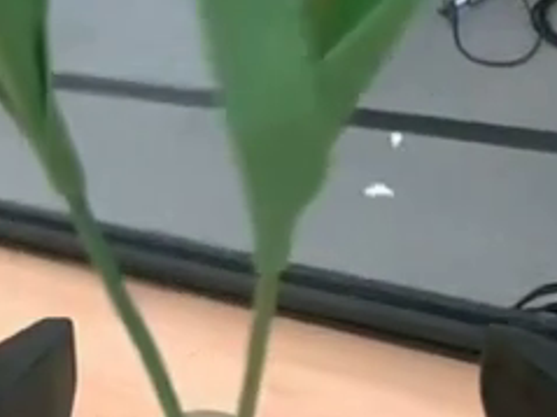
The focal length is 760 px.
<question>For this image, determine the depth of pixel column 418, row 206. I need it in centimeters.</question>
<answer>165.3</answer>
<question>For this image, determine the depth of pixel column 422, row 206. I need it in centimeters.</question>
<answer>165.2</answer>
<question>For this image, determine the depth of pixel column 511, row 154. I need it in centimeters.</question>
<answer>173.7</answer>
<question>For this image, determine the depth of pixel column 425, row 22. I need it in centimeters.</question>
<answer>215.8</answer>
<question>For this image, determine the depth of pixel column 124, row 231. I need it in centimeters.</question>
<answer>39.7</answer>
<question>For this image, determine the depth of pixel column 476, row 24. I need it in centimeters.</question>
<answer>211.7</answer>
